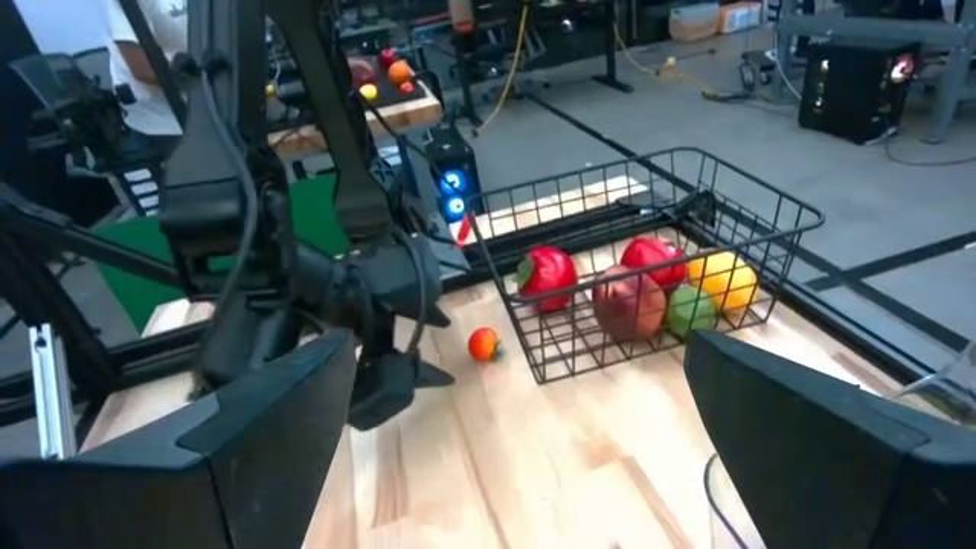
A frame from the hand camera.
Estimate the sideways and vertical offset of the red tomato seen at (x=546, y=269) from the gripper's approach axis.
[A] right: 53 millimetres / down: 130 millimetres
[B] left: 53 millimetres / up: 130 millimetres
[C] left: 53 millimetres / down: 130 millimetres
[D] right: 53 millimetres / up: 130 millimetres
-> [A] right: 53 millimetres / down: 130 millimetres
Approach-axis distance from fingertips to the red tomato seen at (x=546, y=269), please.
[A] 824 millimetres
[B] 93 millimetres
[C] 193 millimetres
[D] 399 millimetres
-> [D] 399 millimetres
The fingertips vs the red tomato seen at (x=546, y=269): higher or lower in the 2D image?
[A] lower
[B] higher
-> [A] lower
